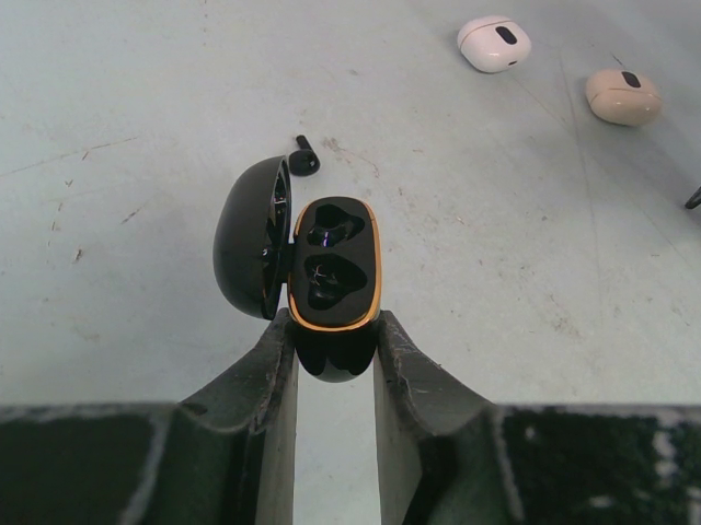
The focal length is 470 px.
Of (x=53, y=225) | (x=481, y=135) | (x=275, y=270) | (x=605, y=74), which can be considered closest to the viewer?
(x=275, y=270)

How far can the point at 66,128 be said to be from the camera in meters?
0.259

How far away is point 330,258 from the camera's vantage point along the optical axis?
0.387 ft

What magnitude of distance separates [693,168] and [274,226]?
0.365 metres

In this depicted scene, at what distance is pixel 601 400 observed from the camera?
0.788 feet

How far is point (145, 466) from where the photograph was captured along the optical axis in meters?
0.037

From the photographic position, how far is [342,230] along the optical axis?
12.7 cm

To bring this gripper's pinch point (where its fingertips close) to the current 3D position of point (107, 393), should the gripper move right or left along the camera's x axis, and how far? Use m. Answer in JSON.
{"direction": "left", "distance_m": 0.100}

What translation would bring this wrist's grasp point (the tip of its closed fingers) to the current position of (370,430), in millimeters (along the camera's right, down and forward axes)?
(12, 58, 62)

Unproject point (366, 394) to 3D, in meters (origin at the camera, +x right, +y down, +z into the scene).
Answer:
(0.007, 0.061, 0.219)

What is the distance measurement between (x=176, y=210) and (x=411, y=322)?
135 mm

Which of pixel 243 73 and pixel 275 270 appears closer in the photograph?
pixel 275 270

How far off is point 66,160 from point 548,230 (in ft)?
0.914

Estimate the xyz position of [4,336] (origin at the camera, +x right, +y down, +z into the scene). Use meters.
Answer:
(-0.149, 0.032, 0.201)

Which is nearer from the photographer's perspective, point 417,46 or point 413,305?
point 413,305

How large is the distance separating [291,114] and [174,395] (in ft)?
0.595

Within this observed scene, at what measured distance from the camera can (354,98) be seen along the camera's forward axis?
0.314 m

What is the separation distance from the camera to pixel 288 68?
316 millimetres

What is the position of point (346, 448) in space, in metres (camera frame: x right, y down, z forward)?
(-0.002, 0.082, 0.205)

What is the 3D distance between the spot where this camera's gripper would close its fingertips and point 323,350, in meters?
0.039

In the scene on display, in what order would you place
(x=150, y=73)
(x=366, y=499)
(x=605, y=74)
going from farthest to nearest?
(x=605, y=74) > (x=150, y=73) > (x=366, y=499)

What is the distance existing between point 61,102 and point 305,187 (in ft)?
0.483

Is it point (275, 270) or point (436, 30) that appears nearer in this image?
point (275, 270)

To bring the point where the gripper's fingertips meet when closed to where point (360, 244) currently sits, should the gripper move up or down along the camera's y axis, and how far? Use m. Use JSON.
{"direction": "up", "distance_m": 0.023}

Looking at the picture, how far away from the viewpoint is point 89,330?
20.9 cm

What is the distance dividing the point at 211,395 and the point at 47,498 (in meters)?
0.053

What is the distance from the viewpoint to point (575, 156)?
32.8 cm
